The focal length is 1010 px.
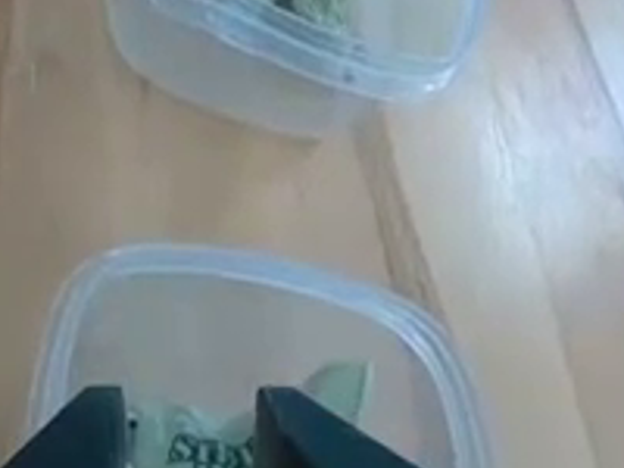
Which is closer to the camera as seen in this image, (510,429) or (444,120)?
(510,429)

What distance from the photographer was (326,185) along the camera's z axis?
0.276 m

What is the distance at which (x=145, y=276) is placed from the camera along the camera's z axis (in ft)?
0.556

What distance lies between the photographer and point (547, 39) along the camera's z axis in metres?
0.359

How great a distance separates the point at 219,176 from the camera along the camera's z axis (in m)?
0.258

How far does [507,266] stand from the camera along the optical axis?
298 millimetres

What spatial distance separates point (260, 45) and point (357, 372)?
78 millimetres

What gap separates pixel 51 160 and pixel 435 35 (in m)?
0.119

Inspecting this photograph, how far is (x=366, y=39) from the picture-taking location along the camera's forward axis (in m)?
0.294

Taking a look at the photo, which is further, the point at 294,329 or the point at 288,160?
the point at 288,160

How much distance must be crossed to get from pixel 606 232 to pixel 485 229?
0.048 metres

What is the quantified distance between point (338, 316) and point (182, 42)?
9.6cm

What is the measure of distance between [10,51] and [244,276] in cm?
10.0

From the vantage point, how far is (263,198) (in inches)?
10.34

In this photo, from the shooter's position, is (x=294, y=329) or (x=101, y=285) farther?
(x=294, y=329)

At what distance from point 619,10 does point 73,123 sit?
0.227m

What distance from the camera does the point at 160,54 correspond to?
0.840 feet

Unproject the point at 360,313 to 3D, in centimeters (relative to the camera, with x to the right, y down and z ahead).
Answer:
(0.8, 1.4, 19.0)

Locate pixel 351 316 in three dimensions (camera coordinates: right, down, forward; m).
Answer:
(0.006, 0.015, 0.190)

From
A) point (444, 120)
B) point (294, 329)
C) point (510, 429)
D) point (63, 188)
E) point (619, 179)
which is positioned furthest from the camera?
point (619, 179)

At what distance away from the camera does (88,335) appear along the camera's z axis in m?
0.162

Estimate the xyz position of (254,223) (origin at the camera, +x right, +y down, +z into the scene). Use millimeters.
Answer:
(-15, -3, 257)

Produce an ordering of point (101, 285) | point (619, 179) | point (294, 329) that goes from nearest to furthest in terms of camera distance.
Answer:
point (101, 285), point (294, 329), point (619, 179)
